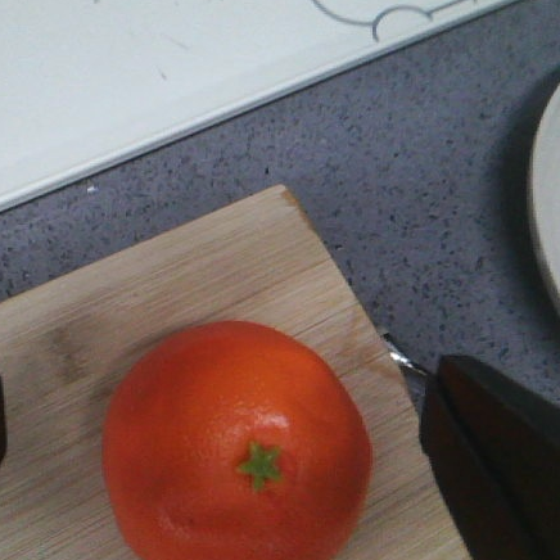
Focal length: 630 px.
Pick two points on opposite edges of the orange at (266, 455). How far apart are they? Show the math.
Actual span ≈ 6.9 cm
Edge pixels: (103, 455), (370, 455)
Span in the image = 370 - 103 = 267 px
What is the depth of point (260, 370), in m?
0.157
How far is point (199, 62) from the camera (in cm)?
26.7
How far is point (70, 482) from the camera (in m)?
0.192
